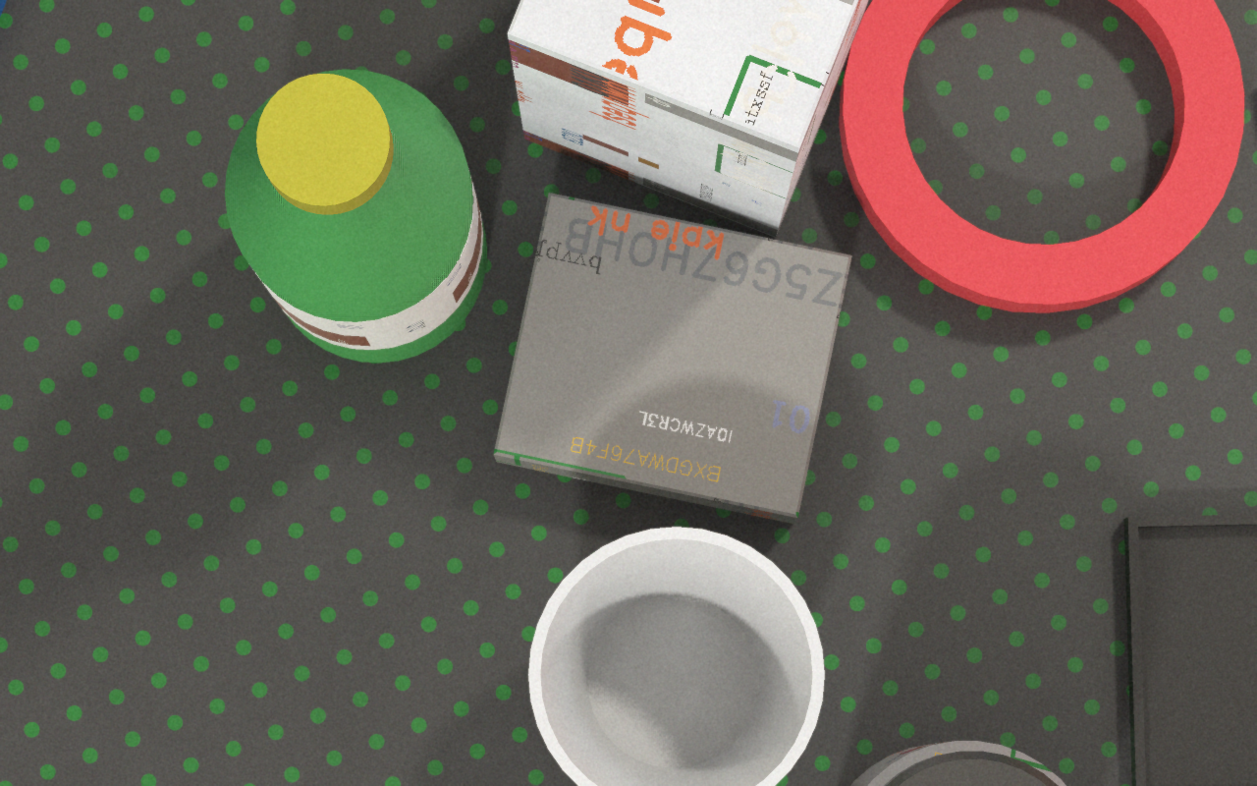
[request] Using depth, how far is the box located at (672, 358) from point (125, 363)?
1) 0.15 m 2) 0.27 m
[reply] 1) 0.15 m
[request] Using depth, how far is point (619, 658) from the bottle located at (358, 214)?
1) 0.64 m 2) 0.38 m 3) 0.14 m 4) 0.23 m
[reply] 4) 0.23 m
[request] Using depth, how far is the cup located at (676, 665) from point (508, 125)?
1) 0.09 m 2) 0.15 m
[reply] 2) 0.15 m
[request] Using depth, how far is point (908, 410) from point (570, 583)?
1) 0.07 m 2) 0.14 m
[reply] 2) 0.14 m
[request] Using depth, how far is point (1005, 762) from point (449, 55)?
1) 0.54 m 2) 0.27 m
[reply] 2) 0.27 m
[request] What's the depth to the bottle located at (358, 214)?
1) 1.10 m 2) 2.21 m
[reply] 1) 1.10 m
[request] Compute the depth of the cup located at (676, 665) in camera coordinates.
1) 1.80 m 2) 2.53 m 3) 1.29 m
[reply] 3) 1.29 m
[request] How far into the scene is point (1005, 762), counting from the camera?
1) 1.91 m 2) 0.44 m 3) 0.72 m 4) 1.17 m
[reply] 4) 1.17 m
